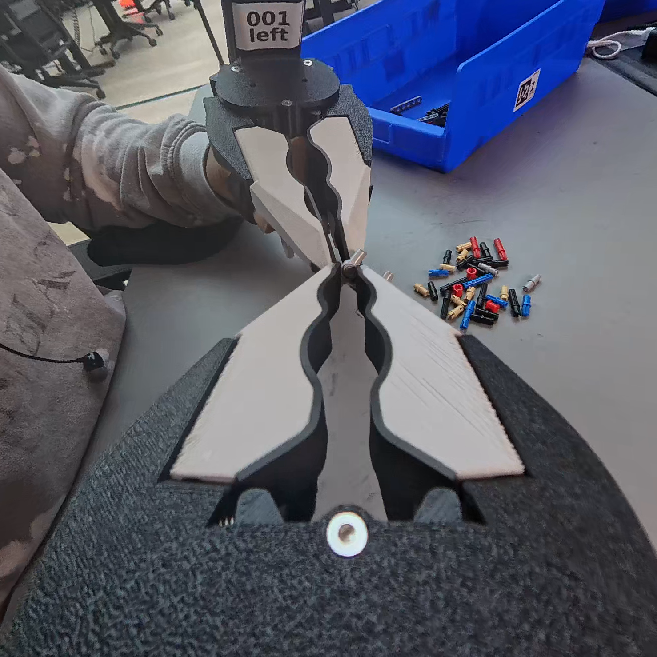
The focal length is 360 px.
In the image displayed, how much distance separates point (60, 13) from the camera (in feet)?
11.72

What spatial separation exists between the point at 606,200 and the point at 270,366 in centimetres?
33.8

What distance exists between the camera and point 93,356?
27.0 centimetres

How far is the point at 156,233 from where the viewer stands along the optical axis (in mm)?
370

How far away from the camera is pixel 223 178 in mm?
269

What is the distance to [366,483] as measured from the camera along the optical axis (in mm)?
208

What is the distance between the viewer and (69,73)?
3.39 metres

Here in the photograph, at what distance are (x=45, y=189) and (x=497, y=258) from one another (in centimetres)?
41.3

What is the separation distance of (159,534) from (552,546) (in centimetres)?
6.0

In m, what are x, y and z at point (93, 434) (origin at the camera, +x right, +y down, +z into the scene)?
(-0.163, 0.072, 0.269)

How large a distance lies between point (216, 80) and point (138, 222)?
217 mm

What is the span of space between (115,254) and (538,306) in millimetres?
396

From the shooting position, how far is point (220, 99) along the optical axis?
194 mm

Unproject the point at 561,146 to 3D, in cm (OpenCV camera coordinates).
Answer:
(23.6, -18.5, 33.4)

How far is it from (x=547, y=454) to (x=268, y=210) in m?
0.15

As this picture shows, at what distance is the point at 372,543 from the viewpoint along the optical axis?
0.174ft

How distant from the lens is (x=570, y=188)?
0.983ft

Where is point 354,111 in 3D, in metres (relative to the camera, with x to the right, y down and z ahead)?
(0.016, -0.127, 0.199)
